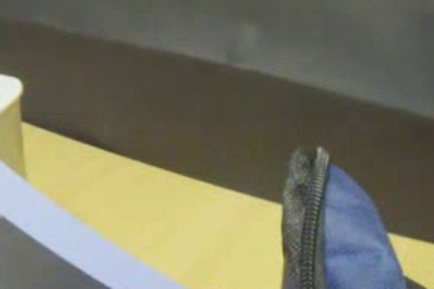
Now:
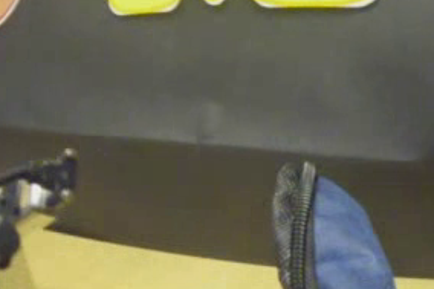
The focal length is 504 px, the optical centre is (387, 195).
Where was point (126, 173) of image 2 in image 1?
[147, 88]
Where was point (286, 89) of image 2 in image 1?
[330, 26]
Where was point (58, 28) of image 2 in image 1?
out of view
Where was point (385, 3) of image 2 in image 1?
out of view
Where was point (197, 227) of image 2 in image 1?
[210, 153]
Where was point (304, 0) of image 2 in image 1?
out of view
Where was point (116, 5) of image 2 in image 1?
out of view
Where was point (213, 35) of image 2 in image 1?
out of view
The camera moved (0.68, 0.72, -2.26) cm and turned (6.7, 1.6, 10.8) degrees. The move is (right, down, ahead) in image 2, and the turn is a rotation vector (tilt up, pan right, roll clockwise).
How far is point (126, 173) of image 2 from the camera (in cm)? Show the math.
Match in image 1: (147, 88)
Lens distortion: too large to triangulate
Estimated depth ≈ 59.6 cm
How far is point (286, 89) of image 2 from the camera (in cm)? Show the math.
Match in image 1: (330, 26)
Lens distortion: too large to triangulate
Estimated depth ≈ 52.6 cm
